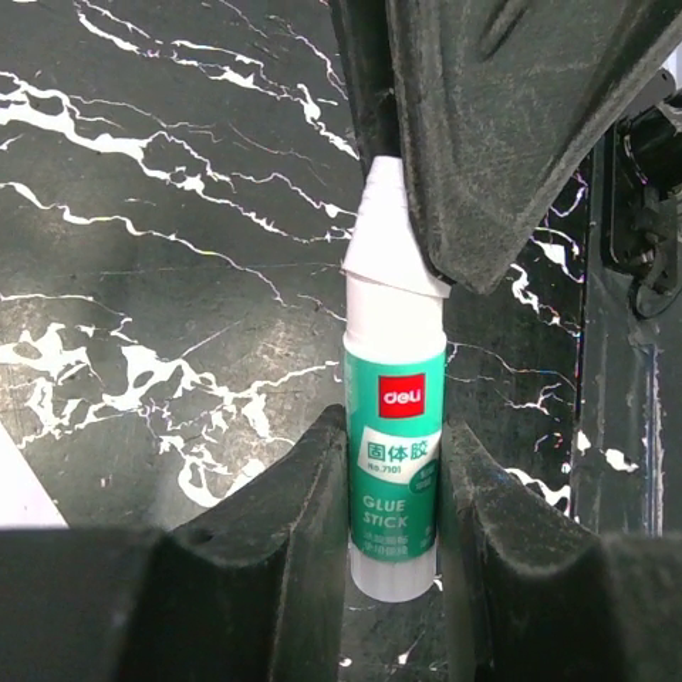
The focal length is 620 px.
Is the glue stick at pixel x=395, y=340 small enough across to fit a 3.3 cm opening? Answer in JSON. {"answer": true}
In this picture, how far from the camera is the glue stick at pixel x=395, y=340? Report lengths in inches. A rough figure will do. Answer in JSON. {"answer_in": 4}
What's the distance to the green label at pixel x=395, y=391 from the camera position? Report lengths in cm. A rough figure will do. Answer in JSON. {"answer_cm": 11}
